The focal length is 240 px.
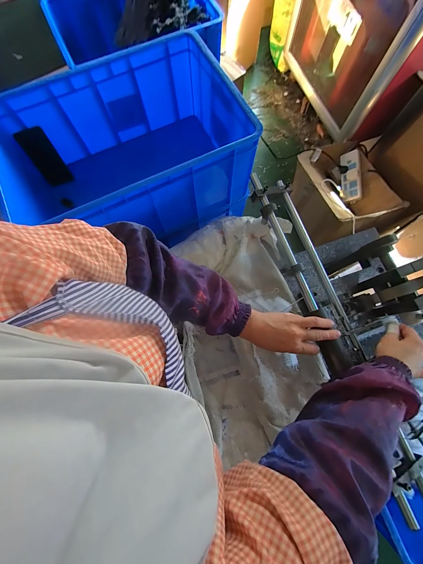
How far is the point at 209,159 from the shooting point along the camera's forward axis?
0.56 metres

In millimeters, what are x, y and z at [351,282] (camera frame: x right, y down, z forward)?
(327, 0, 564)

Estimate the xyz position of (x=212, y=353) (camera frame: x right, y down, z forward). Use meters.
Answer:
(0.002, 0.181, 0.608)

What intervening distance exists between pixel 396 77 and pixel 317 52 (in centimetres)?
86.8

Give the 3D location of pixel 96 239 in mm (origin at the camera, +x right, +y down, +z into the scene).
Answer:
(-145, -54, 306)

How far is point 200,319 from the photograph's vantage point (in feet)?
1.31

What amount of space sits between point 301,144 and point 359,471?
1.61 m

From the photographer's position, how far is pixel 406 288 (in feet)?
1.46

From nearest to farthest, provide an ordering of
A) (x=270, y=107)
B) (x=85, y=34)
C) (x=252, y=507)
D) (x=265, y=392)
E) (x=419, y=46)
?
1. (x=252, y=507)
2. (x=265, y=392)
3. (x=419, y=46)
4. (x=85, y=34)
5. (x=270, y=107)

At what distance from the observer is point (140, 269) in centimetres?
32.8

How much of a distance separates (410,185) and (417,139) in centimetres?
17.6

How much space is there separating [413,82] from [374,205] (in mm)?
468

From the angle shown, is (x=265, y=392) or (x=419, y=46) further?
(x=419, y=46)

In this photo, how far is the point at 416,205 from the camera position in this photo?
1.05m

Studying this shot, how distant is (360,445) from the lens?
28.0 cm

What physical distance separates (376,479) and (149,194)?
24.25 inches

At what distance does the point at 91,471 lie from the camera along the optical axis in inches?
5.24

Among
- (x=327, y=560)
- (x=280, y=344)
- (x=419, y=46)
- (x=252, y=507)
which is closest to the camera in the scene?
(x=327, y=560)

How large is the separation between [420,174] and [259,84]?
1183mm

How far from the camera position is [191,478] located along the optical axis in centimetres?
18.1

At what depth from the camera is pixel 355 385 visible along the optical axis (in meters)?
0.35

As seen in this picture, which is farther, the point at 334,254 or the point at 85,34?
the point at 85,34

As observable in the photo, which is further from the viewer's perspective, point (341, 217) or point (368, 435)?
point (341, 217)
